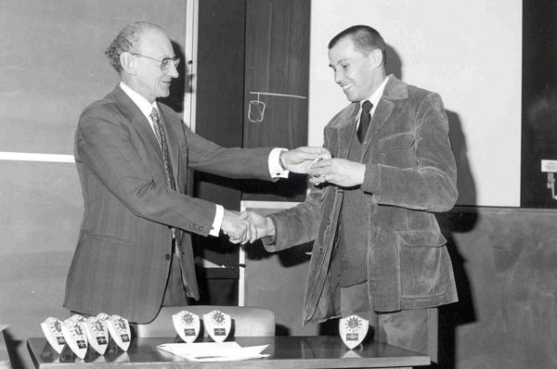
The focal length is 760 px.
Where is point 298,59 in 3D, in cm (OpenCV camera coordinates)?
(11, -67, 404)

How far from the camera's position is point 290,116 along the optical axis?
400 cm

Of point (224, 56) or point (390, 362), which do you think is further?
point (224, 56)

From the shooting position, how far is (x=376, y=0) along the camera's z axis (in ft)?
14.0

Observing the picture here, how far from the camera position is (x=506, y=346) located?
14.0 feet

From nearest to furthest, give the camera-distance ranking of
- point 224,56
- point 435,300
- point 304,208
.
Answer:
point 435,300, point 304,208, point 224,56

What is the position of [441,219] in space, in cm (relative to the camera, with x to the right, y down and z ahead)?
(91, 19, 422)

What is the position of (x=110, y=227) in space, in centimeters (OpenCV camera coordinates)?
(-61, 16, 278)

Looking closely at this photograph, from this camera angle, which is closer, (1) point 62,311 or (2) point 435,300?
(2) point 435,300

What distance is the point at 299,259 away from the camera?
4020 mm

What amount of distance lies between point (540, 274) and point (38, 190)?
2.76 meters

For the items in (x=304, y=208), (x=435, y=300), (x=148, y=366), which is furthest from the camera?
(x=304, y=208)

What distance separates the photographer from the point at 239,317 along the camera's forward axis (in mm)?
2338

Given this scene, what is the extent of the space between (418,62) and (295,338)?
250cm

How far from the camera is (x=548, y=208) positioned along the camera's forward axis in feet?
14.5

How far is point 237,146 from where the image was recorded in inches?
152

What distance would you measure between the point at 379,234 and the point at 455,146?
1.74 m

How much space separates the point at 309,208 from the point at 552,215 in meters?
1.79

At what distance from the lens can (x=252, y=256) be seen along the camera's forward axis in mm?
3916

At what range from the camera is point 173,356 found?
1.91m

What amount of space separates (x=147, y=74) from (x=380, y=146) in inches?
37.7

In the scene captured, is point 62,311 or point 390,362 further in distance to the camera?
point 62,311

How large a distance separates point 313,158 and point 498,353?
1.85 m
